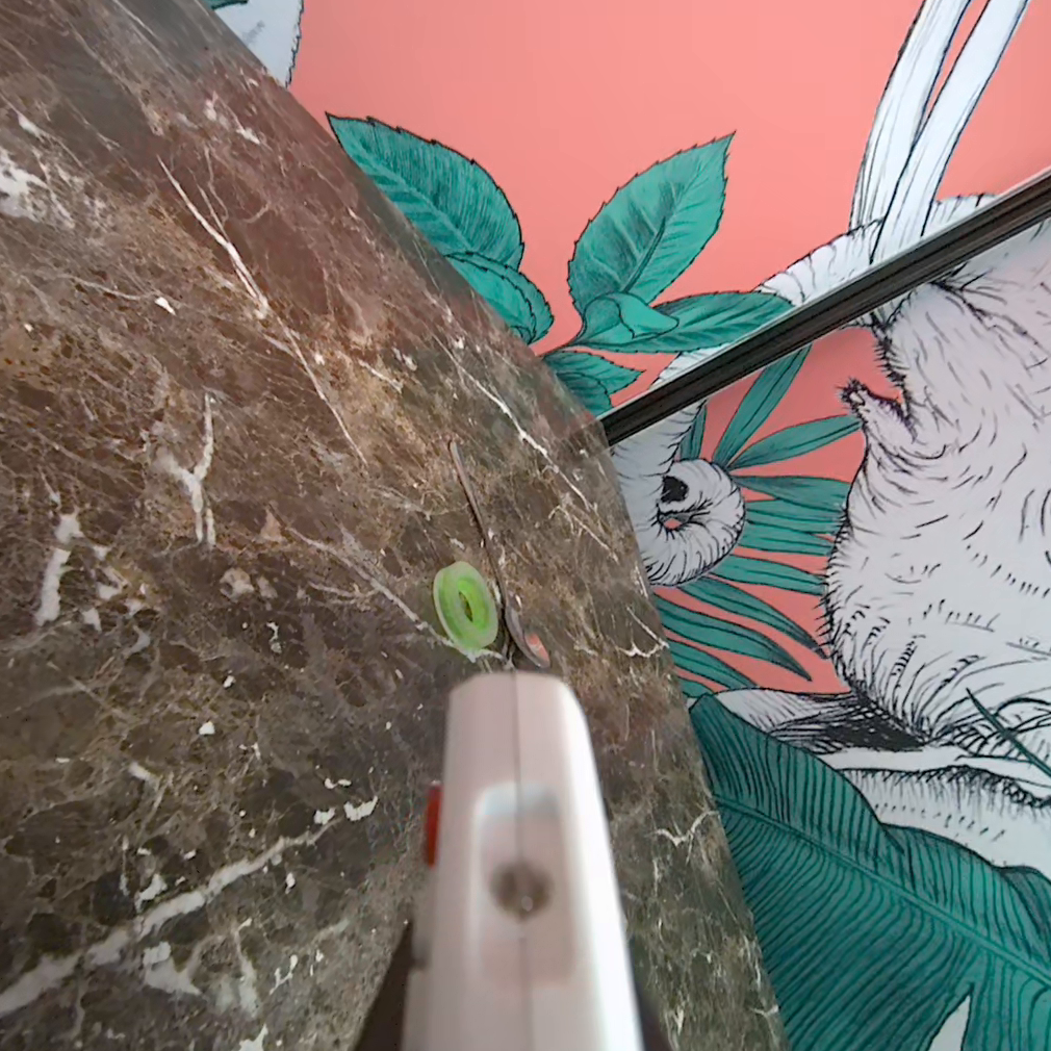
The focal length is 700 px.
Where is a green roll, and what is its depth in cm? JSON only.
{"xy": [467, 610], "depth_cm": 43.5}
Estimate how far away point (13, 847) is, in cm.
18.5
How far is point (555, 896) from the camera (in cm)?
6.6
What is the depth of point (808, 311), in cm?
88.5
